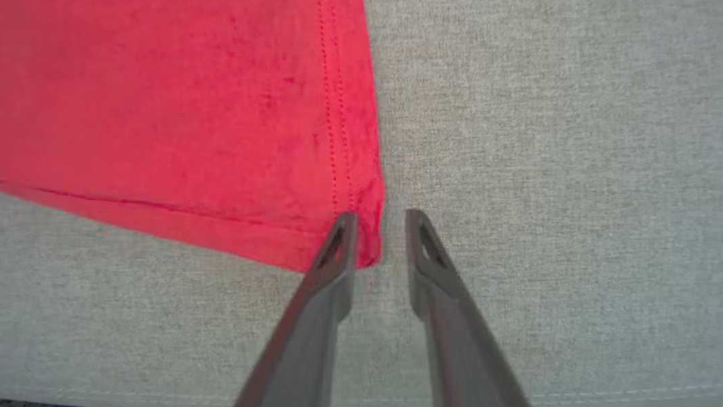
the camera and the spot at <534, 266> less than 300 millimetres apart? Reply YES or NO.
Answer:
YES
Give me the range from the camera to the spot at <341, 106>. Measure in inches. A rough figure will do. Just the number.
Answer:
5
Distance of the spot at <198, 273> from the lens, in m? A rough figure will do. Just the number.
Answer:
0.14
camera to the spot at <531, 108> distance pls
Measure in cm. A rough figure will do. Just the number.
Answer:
13
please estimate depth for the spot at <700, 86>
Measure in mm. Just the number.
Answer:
122
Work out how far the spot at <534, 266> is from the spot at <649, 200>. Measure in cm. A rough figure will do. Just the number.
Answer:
5
